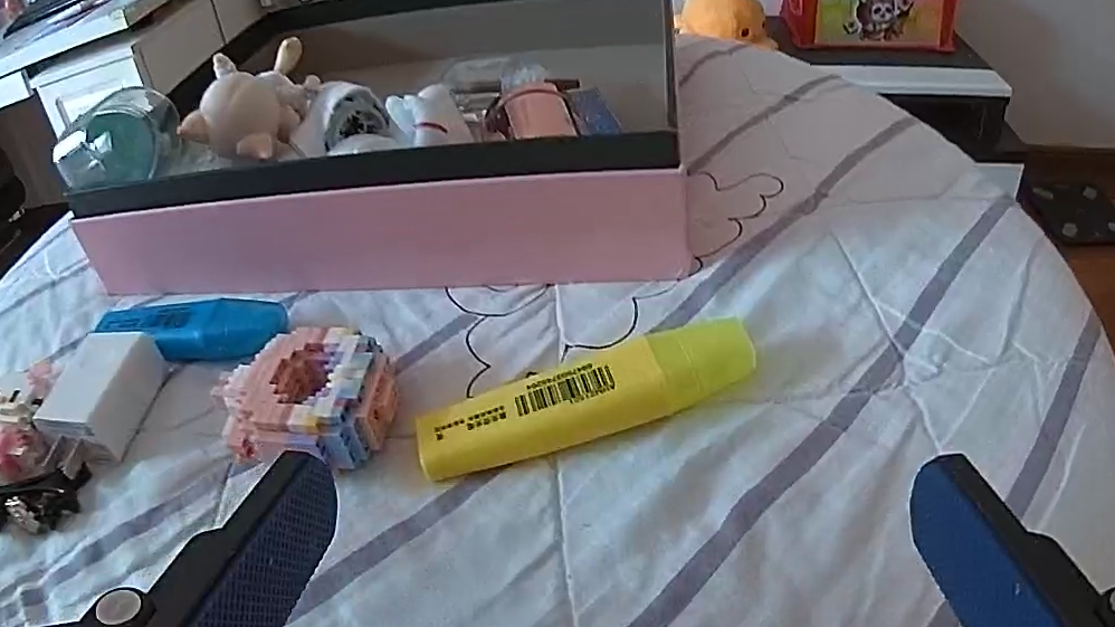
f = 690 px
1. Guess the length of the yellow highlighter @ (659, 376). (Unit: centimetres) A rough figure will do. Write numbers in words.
ten centimetres
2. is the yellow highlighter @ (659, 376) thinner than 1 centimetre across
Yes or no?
no
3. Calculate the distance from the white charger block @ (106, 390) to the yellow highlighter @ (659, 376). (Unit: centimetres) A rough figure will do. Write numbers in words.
twenty centimetres
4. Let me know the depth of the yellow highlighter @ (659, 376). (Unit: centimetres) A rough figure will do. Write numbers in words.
nineteen centimetres
